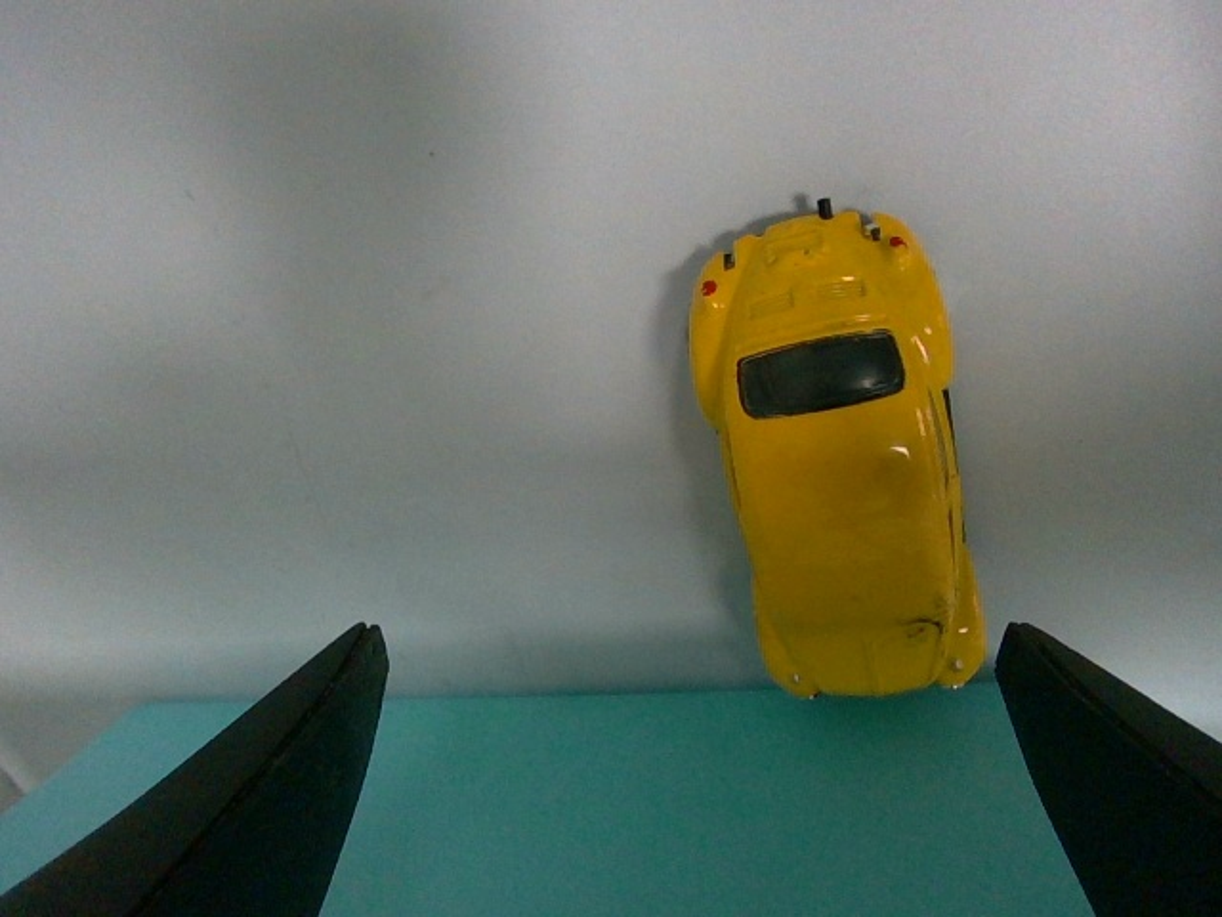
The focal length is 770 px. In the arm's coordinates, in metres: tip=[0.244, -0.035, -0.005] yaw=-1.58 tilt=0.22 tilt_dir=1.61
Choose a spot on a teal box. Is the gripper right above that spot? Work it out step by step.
Teal box: at (575, 805)
Going straight down, the gripper lands at: (707, 487)
Error right in the image ≈ -0.020 m
Error up in the image ≈ -0.079 m
Image right, in the arm's axes = (cos(yaw), sin(yaw)) = (cos(-1.58), sin(-1.58)) = (-0.009, -1.000)
Image up, in the arm's axes = (-sin(yaw), cos(yaw)) = (1.000, -0.009)
Move = error right × image right + error up × image up = -0.020 × (-0.009, -1.000) + (-0.079) × (1.000, -0.009) = (-0.079, 0.021) m
New position = tip + move = (0.244, -0.035) + (-0.079, 0.021) = (0.165, -0.014) m
Distance to move = √((-0.079)² + 0.021²) = 0.082 m
Lined up (within 0.02 m)? 0.082 ≥ 0.02, so no
